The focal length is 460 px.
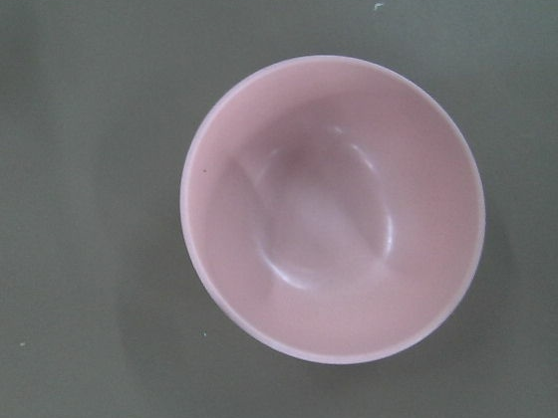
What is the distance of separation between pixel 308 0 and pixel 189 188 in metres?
0.151

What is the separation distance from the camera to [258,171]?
25.4 cm

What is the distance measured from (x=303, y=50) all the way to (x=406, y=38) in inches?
2.50

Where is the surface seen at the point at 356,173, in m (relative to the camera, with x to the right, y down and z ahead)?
(0.043, -0.020, 0.262)

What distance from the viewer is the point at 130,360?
0.236m

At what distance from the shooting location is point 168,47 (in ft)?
0.870

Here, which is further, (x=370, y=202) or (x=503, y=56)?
(x=503, y=56)

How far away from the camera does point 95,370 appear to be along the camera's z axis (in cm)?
23.3

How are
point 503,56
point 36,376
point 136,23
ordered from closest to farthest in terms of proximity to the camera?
point 36,376 < point 136,23 < point 503,56

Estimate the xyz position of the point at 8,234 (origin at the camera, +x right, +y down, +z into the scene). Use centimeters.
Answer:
(-14.1, 1.3, 23.9)

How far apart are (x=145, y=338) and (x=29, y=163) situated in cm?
11.2

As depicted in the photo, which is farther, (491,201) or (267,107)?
(491,201)

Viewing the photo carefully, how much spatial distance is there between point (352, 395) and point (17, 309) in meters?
0.180

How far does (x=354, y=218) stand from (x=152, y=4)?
6.64 inches

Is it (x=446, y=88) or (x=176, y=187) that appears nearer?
(x=176, y=187)

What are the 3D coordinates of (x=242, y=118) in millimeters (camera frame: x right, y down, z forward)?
(-18, -44, 225)

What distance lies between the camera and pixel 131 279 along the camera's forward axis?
0.242m

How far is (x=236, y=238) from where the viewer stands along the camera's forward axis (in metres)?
0.242

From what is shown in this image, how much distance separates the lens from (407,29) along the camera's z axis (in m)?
0.284

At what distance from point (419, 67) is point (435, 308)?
0.490 feet

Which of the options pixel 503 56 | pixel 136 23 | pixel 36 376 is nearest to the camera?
pixel 36 376

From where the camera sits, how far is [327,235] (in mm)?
257

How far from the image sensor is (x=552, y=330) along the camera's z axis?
0.863 feet
